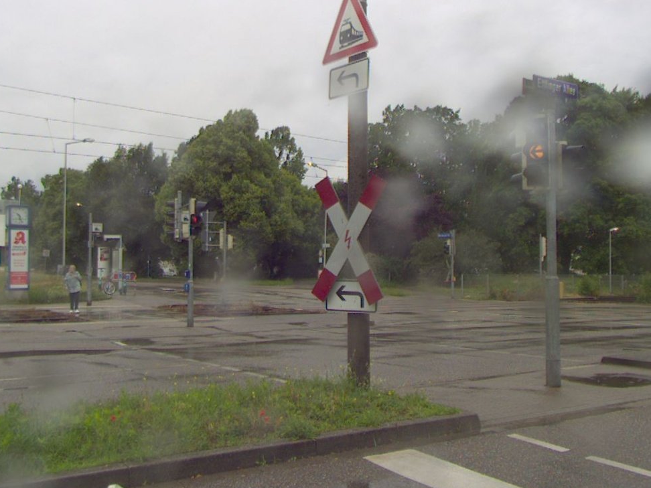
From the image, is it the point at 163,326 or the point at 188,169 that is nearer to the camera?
the point at 163,326

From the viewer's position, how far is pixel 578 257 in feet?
177

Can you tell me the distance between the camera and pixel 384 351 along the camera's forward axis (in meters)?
6.63

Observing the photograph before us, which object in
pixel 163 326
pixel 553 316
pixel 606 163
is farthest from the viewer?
pixel 606 163

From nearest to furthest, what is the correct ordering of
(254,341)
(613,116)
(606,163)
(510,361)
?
1. (254,341)
2. (510,361)
3. (613,116)
4. (606,163)

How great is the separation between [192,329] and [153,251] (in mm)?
62478

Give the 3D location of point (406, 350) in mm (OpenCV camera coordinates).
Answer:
(767, 1005, 6574)

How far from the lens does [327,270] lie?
686 cm

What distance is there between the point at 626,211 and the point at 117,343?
47.6 m

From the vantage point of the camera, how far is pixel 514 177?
8.67m

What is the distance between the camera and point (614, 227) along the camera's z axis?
5202cm

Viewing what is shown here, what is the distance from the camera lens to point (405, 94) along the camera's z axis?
6527 millimetres

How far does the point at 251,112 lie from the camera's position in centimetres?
6408

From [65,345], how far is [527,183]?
8.99 metres

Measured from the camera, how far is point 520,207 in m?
55.7

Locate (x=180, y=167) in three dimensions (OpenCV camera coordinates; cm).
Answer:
(-1343, -675, 5953)

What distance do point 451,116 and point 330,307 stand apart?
76494 millimetres

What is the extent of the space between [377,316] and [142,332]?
9.80 meters

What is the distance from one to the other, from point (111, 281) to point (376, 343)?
88.0 feet

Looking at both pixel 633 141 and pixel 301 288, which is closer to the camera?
pixel 301 288

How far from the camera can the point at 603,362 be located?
10149mm

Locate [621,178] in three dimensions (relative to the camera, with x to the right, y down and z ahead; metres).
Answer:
(27.03, -5.82, 64.24)
